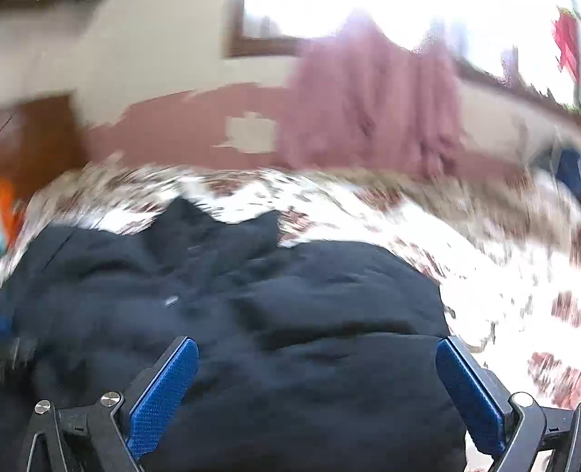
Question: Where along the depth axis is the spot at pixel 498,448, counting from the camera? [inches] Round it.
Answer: about 2in

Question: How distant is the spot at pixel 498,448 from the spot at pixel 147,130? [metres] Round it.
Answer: about 1.40m

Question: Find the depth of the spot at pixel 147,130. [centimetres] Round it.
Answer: about 111cm

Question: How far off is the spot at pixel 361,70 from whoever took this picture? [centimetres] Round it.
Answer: about 84cm

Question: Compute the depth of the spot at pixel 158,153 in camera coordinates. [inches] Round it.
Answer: about 45in

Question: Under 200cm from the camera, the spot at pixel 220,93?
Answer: yes

